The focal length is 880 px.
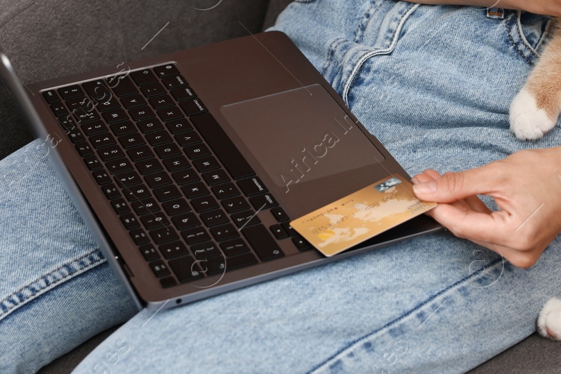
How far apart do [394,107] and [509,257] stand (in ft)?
0.64

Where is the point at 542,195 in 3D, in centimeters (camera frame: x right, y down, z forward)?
(21, 1, 69)

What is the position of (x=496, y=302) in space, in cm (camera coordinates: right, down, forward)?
(18, 10, 73)

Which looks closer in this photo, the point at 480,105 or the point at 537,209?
the point at 537,209

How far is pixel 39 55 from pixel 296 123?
319 millimetres

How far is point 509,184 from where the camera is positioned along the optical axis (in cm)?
69

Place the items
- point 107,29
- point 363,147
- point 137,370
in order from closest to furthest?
point 137,370
point 363,147
point 107,29

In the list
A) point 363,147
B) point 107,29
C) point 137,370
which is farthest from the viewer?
point 107,29

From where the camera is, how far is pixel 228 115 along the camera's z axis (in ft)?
2.73

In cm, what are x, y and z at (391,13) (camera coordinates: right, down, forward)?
(11, -17, 87)

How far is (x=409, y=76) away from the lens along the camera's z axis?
0.81 m

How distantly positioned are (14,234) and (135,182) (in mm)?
117

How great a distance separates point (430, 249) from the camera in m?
0.72

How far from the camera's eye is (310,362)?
2.17 feet

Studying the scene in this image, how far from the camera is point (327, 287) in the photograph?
69 cm

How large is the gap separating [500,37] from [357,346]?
353mm

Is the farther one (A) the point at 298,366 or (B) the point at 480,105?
(B) the point at 480,105

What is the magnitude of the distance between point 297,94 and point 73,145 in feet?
0.70

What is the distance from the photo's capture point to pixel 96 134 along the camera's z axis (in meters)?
0.81

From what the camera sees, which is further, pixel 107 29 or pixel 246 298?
pixel 107 29

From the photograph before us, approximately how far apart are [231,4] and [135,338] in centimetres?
59

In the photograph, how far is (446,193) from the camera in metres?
0.69

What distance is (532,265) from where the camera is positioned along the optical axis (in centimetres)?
73
